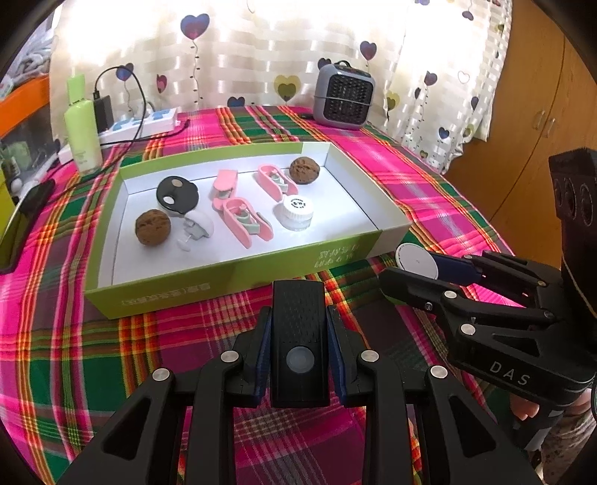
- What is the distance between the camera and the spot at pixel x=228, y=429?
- The image puts the spot at pixel x=228, y=429 at a depth of 5.0 centimetres.
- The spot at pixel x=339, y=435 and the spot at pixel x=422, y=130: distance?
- As the crow flies, the spot at pixel x=339, y=435 to the spot at pixel x=422, y=130 is 98.7 centimetres.
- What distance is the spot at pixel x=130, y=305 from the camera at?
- The spot at pixel x=130, y=305 appears at a camera distance of 11.2 centimetres.
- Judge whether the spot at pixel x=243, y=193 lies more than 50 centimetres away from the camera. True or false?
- false
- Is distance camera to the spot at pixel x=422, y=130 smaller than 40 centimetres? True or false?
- false
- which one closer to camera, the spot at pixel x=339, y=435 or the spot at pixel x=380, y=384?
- Of the spot at pixel x=339, y=435 and the spot at pixel x=380, y=384, the lower depth value goes to the spot at pixel x=380, y=384.
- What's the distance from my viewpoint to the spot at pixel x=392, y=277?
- From the viewpoint of this photo, the spot at pixel x=392, y=277 is 12.9 centimetres away.
